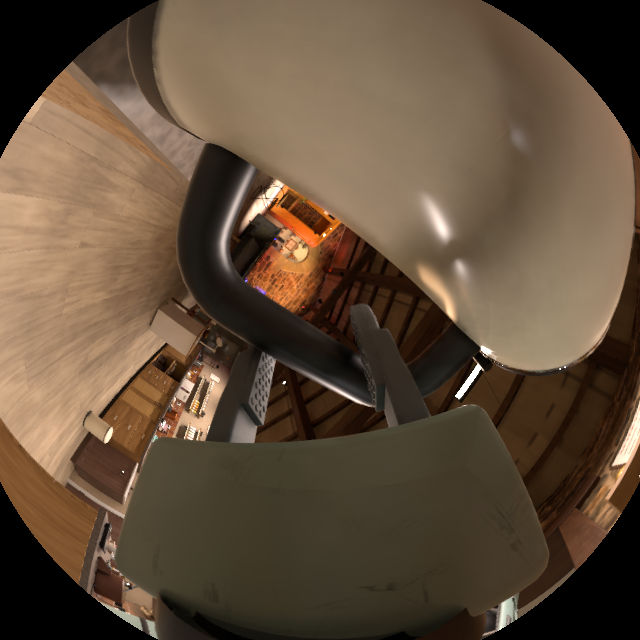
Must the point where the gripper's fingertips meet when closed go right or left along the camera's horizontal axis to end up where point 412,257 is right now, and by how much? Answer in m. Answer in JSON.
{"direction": "right", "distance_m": 0.031}

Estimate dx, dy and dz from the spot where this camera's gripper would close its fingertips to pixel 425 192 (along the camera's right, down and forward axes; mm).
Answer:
(24, -21, -103)

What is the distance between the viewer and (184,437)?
9.976ft

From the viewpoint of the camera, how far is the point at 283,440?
3053 mm

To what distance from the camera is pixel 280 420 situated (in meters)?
3.62

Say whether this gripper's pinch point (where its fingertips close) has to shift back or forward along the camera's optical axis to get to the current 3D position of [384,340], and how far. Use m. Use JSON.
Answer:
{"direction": "back", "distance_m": 0.049}

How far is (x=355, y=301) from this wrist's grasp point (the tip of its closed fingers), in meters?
4.66

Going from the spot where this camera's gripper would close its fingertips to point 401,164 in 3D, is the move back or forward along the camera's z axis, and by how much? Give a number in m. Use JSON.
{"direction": "back", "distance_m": 0.106}

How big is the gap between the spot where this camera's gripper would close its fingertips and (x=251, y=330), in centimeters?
5.7

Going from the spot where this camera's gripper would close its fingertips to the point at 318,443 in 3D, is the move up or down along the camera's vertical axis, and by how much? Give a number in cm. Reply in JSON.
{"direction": "down", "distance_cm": 2.8}

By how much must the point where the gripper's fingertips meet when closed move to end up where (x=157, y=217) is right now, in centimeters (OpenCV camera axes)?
(-131.5, -82.9, 113.1)

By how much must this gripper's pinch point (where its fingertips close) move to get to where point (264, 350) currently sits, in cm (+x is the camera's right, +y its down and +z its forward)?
(-1.9, 1.6, -4.5)

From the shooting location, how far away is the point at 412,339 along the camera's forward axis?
2.01m

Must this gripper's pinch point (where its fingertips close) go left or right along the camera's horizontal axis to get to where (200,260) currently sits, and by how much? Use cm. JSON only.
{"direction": "left", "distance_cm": 3.9}

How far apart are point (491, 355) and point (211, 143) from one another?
15.4cm

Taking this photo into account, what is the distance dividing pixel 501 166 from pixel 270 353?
0.10 m

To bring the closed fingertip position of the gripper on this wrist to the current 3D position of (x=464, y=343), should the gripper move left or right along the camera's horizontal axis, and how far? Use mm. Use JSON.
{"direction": "right", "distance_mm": 79}

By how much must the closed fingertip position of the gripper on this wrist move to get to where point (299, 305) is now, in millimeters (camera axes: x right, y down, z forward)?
(-710, -503, 7366)

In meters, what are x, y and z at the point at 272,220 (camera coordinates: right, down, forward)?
(-1.602, -3.355, 6.643)

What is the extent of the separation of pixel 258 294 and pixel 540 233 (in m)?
0.09
